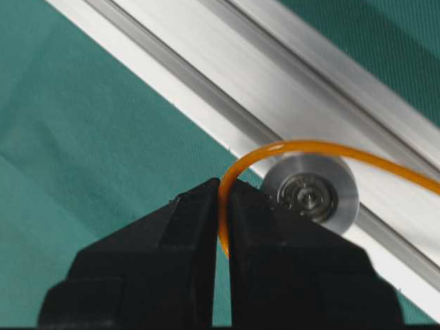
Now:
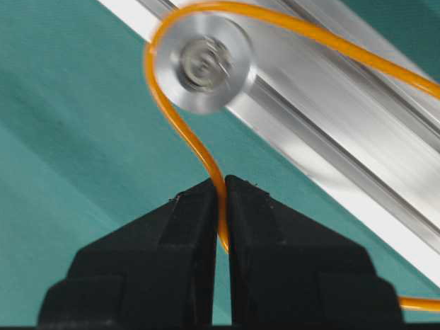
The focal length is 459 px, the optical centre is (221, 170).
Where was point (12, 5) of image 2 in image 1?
[99, 103]
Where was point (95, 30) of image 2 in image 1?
[179, 130]
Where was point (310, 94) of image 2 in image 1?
[404, 212]
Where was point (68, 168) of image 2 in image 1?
hidden
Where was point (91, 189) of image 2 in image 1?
hidden
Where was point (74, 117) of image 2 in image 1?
[153, 209]
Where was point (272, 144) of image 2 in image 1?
hidden
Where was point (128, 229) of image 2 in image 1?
on the gripper
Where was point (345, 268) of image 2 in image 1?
on the gripper
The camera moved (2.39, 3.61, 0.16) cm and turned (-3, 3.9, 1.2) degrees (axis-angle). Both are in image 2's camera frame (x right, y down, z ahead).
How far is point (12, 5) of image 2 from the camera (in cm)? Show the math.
In image 1: (99, 103)
Lens distortion: small
Without the rotation = (99, 103) rotated by (3, -3.9, -1.2) degrees = (62, 80)
Disparity in y = 80 - 5 = 75 px
Pixels from centre = 80 - 170 = -90 px
Depth = (focal length * move down - pixels from centre * move ahead) / disparity = (459 * 3.61 - (-90) * 0.16) / 75 = (1656.99 - (-14.4)) / 75 = 1671.39 / 75 = 22.3 cm
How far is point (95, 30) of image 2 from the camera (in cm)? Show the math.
In image 1: (179, 130)
Lens distortion: small
Without the rotation = (179, 130) rotated by (3, -3.9, -1.2) degrees = (146, 106)
Disparity in y = 106 - 30 = 76 px
Pixels from centre = 106 - 170 = -64 px
Depth = (focal length * move down - pixels from centre * move ahead) / disparity = (459 * 3.61 - (-64) * 0.16) / 76 = (1656.99 - (-10.24)) / 76 = 1667.23 / 76 = 21.9 cm
